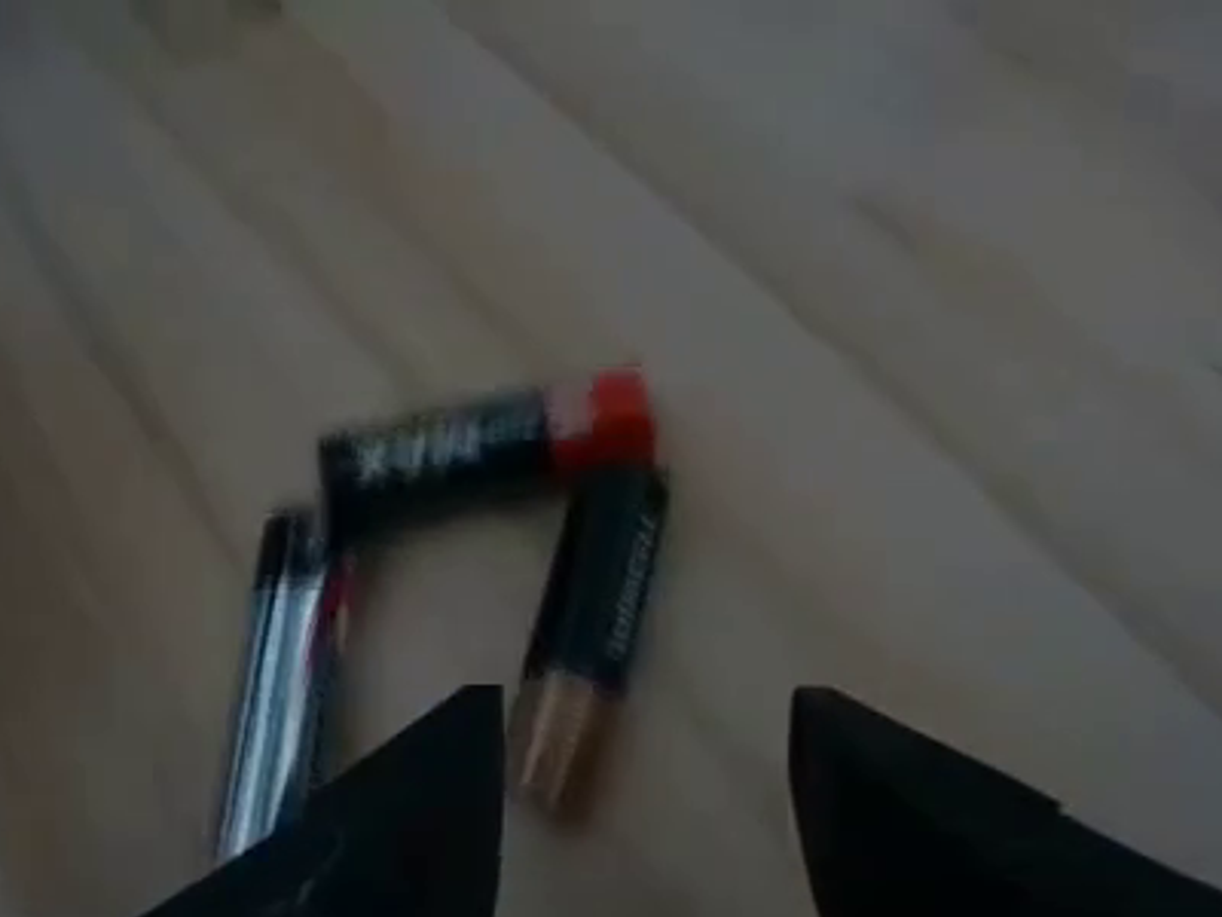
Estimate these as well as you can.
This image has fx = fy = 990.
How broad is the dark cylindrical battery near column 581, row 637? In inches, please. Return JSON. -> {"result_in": 0.5}
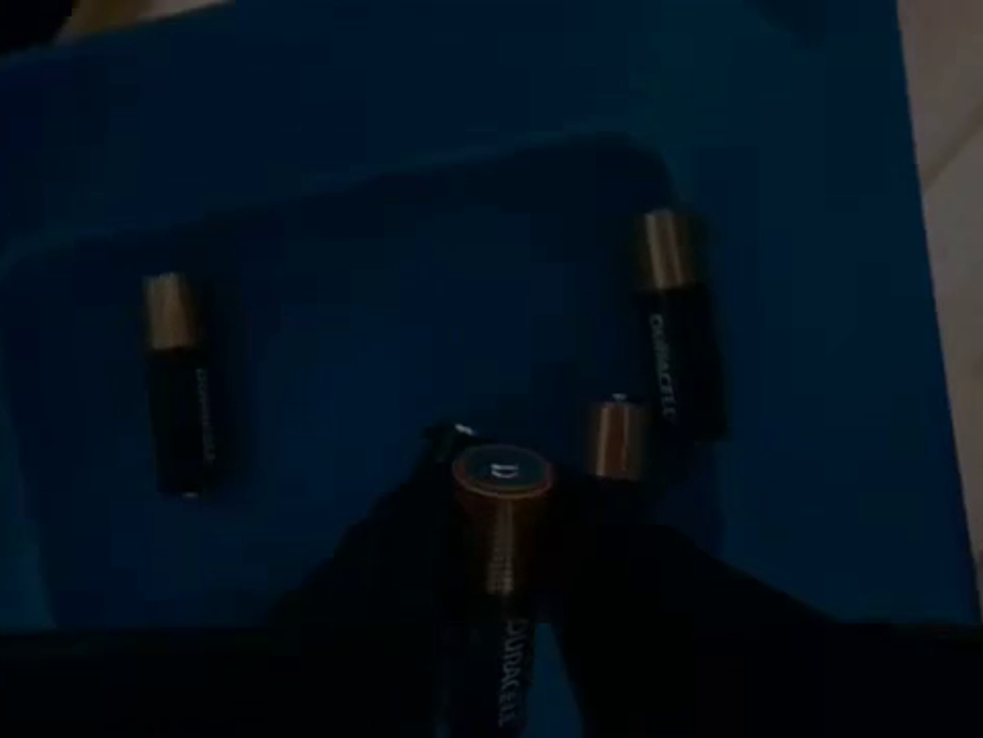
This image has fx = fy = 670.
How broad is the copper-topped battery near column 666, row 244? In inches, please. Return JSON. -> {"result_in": 0.4}
